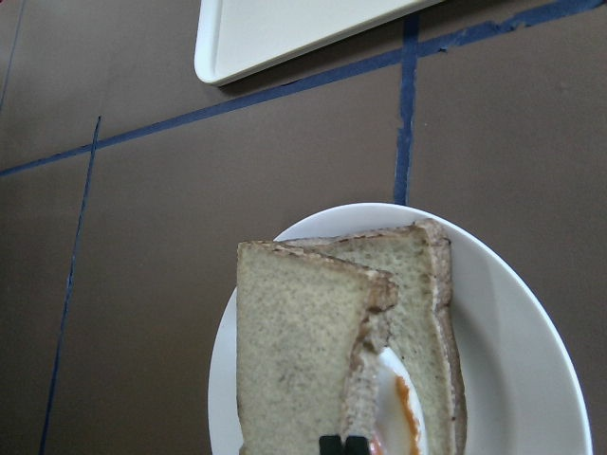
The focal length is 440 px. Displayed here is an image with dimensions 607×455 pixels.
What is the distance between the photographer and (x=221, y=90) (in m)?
0.379

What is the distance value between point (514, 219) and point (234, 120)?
233mm

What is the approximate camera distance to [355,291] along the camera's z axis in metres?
0.147

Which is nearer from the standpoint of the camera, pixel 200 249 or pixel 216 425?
pixel 216 425

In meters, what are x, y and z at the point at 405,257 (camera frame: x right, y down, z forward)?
(0.044, 0.014, 0.193)

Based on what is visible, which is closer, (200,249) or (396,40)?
(396,40)

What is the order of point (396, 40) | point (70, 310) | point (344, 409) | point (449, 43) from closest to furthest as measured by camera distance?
point (344, 409) → point (449, 43) → point (396, 40) → point (70, 310)

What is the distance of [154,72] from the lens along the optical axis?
0.460 meters

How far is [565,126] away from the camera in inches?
8.03

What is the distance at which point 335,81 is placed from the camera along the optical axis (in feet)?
0.978

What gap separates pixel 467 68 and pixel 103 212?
0.392m

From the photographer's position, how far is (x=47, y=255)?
54.5 centimetres

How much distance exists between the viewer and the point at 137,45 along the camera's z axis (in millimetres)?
495

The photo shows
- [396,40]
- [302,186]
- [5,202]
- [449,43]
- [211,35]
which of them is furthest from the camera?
[5,202]

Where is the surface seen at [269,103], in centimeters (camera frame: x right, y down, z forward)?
(-2.7, -9.4, 33.6)

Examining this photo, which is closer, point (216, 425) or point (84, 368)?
point (216, 425)

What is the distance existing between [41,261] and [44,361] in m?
0.129

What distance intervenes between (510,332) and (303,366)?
0.284 ft

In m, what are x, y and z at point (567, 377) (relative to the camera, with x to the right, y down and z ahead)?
(0.096, 0.056, 0.160)

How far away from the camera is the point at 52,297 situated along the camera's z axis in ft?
1.691

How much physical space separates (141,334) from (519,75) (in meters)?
0.348

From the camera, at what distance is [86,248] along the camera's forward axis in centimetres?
48.3

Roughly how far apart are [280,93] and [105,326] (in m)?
0.283
